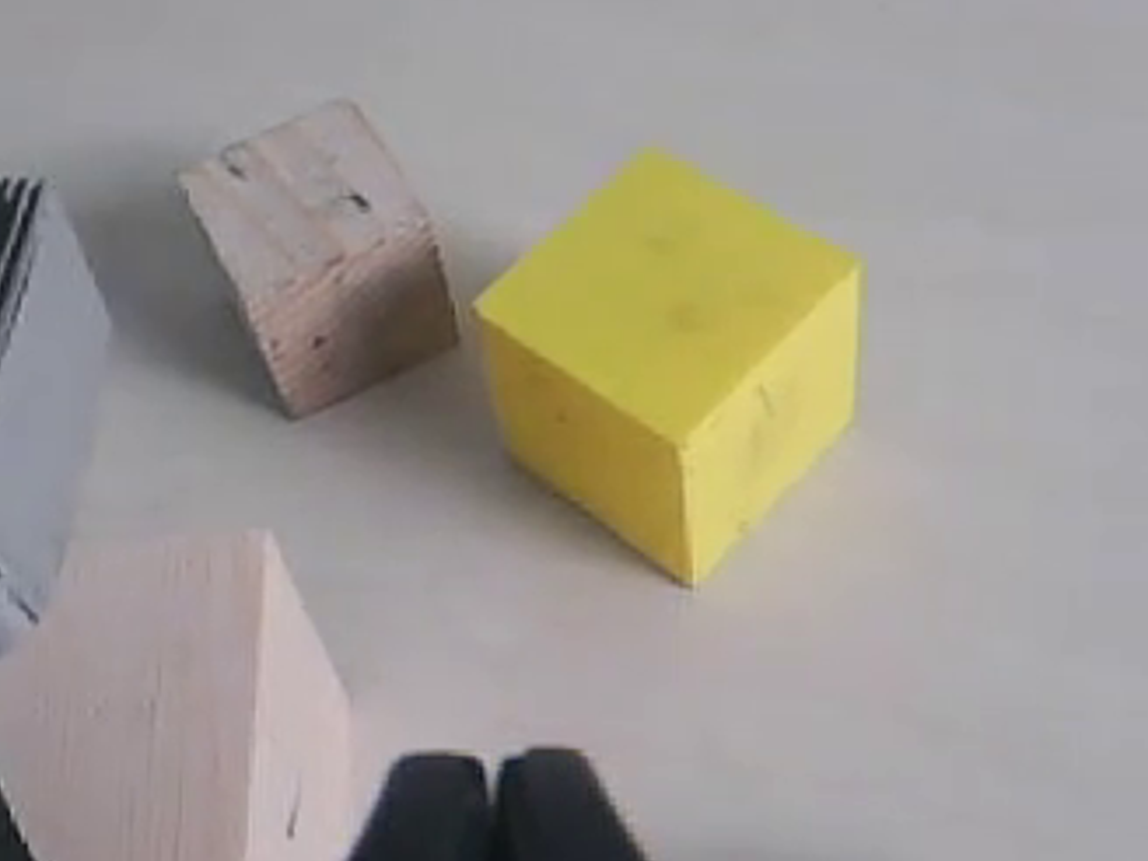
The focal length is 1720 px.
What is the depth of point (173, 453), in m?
0.442
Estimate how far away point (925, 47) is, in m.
0.482
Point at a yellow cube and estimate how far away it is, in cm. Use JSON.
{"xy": [673, 337], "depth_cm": 36.1}
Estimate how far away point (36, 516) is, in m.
0.207
